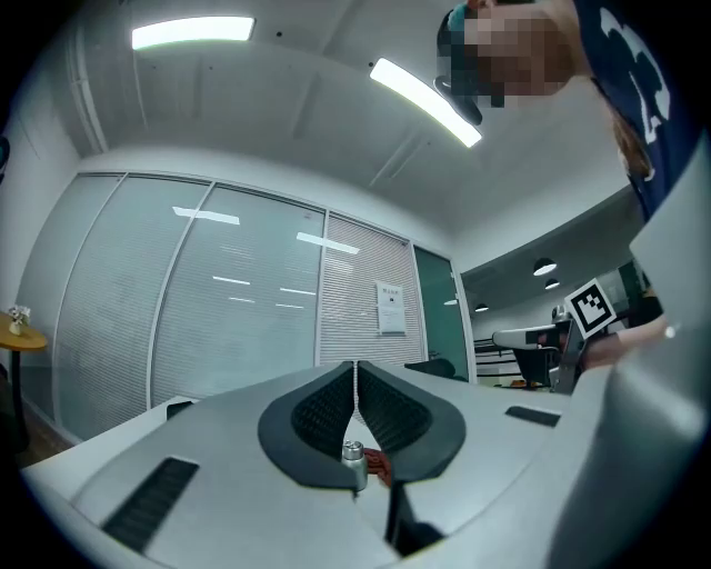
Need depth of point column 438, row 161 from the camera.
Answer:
That's 206.9 cm.
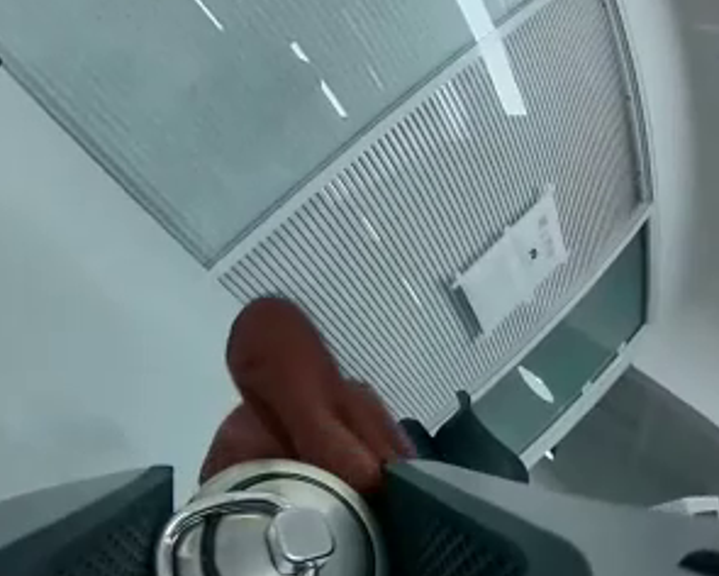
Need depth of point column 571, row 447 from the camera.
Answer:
That's 341.1 cm.
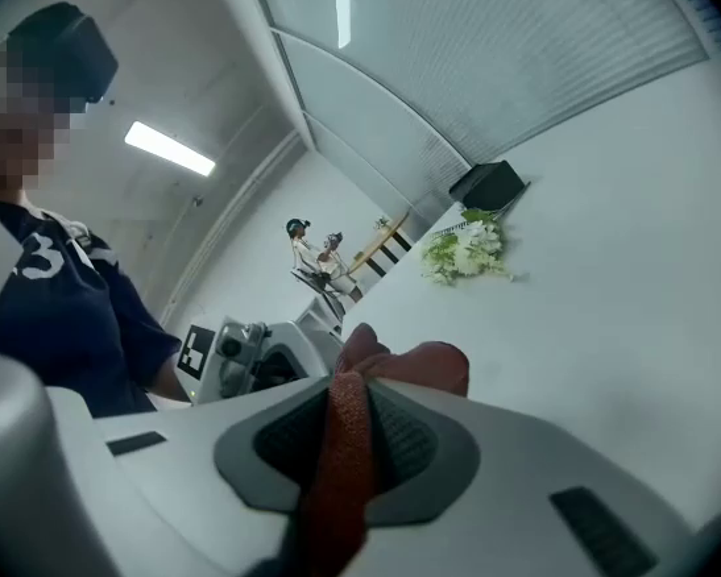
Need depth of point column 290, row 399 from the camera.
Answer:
That's 7.5 cm.
